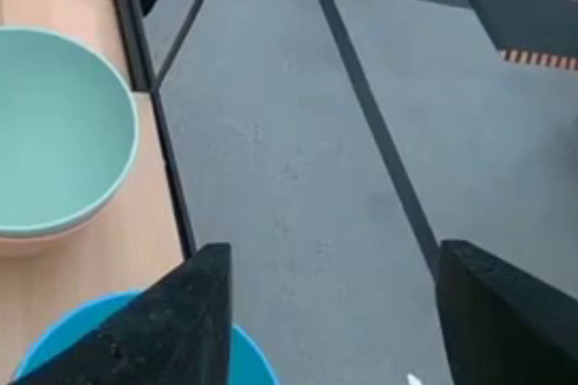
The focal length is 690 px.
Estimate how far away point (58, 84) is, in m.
0.485
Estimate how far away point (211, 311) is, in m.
0.083
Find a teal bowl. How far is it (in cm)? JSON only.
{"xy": [15, 126], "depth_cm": 48.1}
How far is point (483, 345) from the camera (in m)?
0.088
